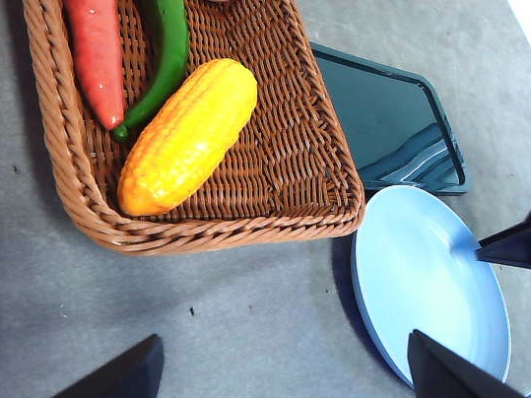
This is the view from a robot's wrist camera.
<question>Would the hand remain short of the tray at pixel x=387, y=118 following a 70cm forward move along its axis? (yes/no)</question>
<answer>No</answer>
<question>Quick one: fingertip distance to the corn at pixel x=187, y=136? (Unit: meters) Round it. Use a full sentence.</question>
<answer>The gap from the gripper tips to the corn at pixel x=187, y=136 is around 0.17m.</answer>
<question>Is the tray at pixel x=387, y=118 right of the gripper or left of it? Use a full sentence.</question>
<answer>In the photo, the tray at pixel x=387, y=118 is found to the right of the gripper.</answer>
